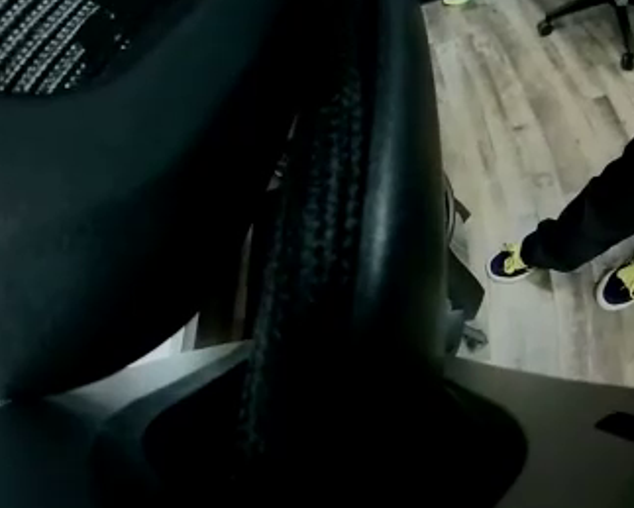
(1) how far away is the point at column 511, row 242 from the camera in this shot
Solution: 90.5 centimeters.
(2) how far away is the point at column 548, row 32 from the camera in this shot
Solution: 88.8 centimeters.
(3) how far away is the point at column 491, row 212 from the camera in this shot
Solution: 95.9 centimeters.
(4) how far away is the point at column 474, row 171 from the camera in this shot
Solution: 101.7 centimeters.
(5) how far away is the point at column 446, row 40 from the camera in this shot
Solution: 118.3 centimeters.
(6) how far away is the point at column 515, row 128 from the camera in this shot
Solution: 94.7 centimeters.
